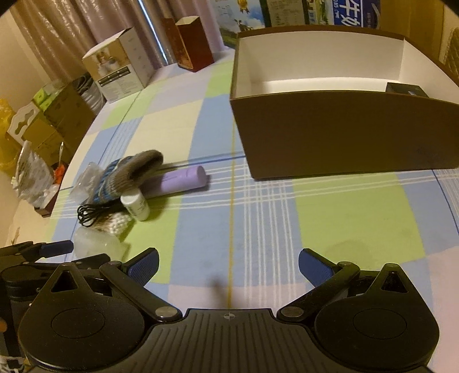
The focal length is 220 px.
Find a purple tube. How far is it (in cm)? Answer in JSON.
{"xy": [192, 178], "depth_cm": 26.7}
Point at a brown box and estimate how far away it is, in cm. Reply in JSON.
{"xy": [187, 35], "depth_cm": 40.0}
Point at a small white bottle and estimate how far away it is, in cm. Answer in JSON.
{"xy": [132, 200], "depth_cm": 24.4}
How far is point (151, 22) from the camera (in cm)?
94.5
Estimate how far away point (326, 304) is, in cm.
6.1
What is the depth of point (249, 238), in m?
0.230
